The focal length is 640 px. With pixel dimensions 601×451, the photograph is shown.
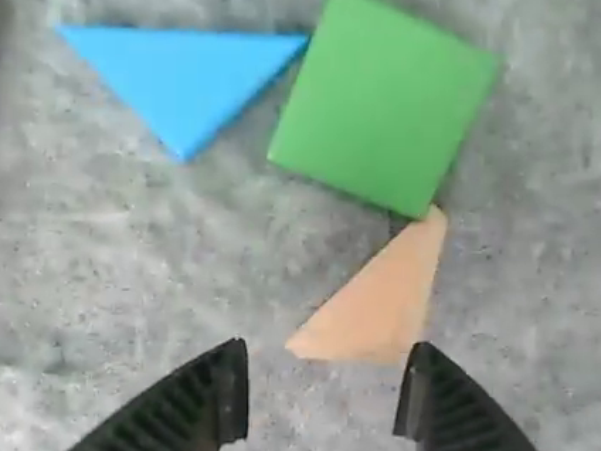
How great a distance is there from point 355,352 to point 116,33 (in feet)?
0.285

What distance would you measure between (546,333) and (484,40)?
0.228ft

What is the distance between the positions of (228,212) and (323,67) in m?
0.038

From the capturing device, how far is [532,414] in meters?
0.158

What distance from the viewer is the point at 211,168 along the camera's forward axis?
0.141 metres

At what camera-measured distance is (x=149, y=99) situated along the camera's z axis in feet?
0.413

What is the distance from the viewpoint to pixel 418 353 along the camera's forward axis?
0.416ft

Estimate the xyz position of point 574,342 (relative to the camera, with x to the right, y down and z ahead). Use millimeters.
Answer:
(66, 28, 153)

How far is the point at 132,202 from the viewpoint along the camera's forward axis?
0.143 m

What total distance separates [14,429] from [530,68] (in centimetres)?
14.6

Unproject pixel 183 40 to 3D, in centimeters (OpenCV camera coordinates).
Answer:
(-2.2, -3.5, 12.4)

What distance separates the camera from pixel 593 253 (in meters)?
0.147

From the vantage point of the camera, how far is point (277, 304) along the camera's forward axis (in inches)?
5.88

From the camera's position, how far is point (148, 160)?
14.0 centimetres

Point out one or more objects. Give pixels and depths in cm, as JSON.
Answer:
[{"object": "green square", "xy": [383, 97], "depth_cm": 12.9}, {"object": "tan triangle", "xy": [377, 307], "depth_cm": 14.8}, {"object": "blue triangle", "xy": [186, 74], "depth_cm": 12.5}]

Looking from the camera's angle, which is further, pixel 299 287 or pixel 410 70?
pixel 299 287

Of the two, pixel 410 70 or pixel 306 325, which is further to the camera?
pixel 306 325
